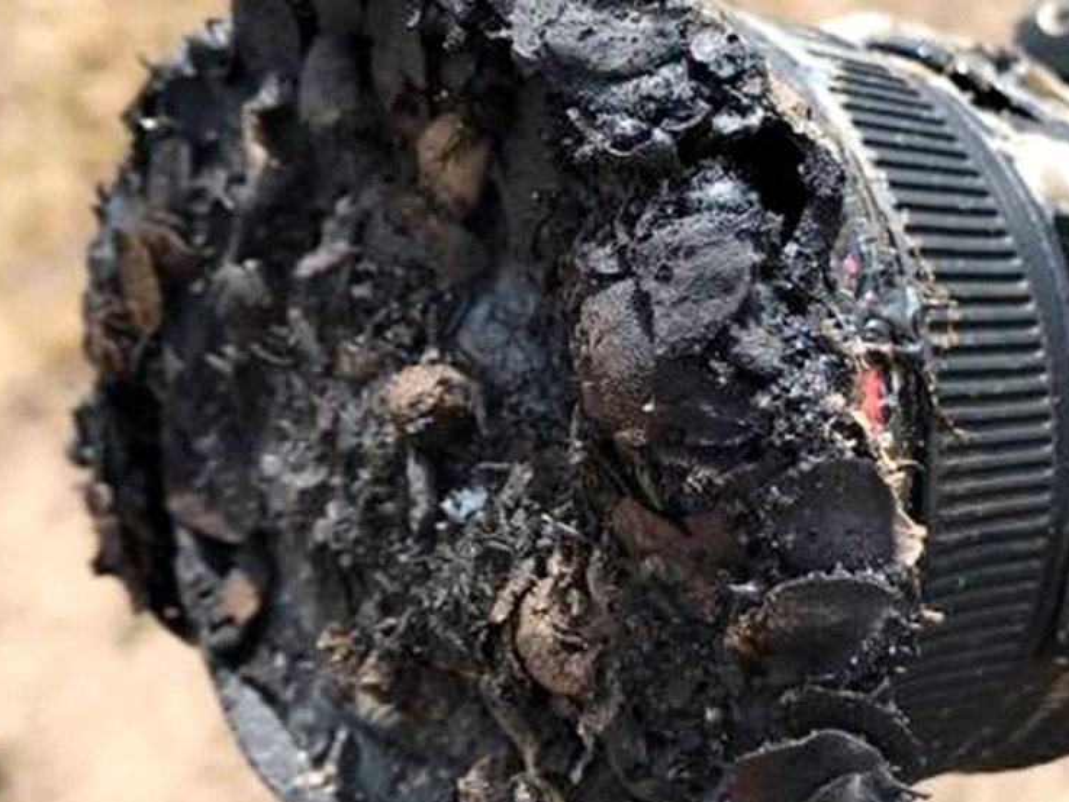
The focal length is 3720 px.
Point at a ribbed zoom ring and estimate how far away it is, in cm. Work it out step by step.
Location: (973, 401)
Endpoints: (936, 90), (991, 746)
Size in the image = √((991 - 936)² + (746 - 90)²) = 658 px
Actual size ≈ 7.5 cm
Depth = focal length · actual size / size in the image = 3720 · 7.5 / 658 = 42.4 cm
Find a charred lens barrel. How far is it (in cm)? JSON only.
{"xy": [1049, 403], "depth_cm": 42.6}
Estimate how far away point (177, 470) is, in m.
0.495
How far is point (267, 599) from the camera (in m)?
0.489
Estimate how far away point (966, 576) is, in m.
0.421
